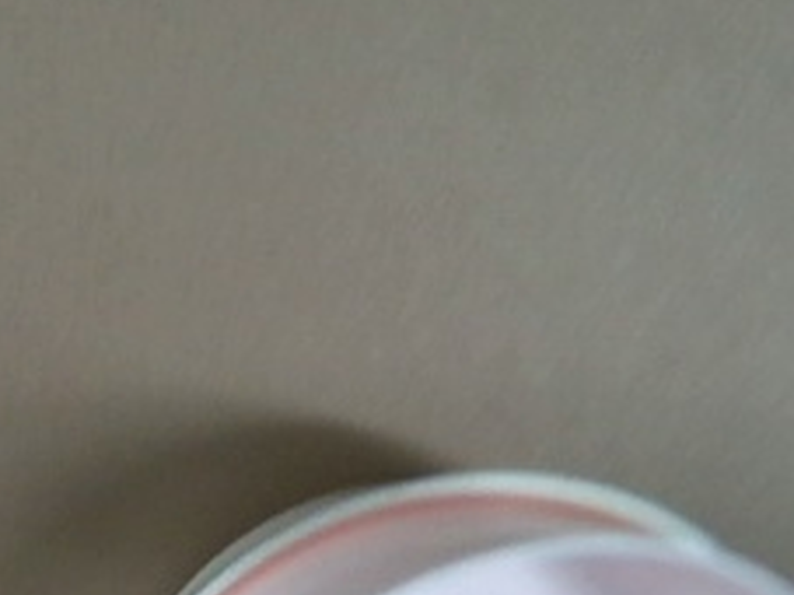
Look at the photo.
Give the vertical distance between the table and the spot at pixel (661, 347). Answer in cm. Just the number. 0.0
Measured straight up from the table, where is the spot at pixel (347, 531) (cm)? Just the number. 2.0
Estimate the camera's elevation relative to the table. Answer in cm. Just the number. 21.7
